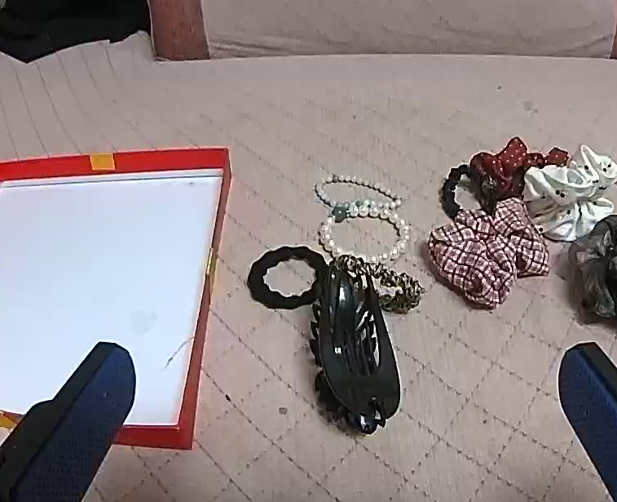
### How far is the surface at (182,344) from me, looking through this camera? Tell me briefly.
31.8 centimetres, roughly.

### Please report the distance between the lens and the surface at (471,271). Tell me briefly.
Roughly 32.6 centimetres.

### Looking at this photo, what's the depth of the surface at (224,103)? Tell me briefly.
I'd estimate 55.2 centimetres.

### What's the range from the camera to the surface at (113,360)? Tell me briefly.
Approximately 10.3 centimetres.

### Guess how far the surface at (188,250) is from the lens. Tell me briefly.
About 37.9 centimetres.

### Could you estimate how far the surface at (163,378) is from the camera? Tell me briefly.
Close to 29.9 centimetres.

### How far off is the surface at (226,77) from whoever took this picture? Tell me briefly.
Roughly 61.1 centimetres.

